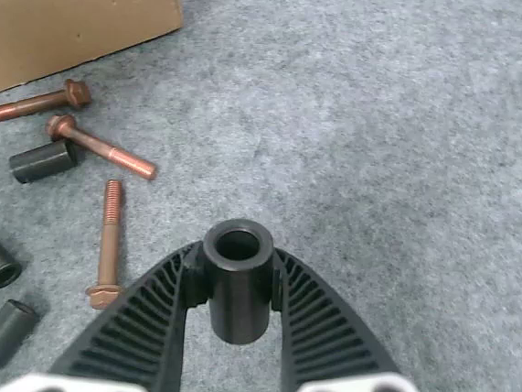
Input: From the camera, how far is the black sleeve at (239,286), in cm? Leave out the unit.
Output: 11.4
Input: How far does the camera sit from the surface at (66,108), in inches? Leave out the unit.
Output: 10.9
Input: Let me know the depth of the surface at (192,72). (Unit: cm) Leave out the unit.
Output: 28.2
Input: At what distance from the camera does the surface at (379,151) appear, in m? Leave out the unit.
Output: 0.254
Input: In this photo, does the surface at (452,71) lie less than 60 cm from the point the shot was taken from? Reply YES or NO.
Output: YES.
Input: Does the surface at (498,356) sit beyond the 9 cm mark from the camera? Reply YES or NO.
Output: YES.
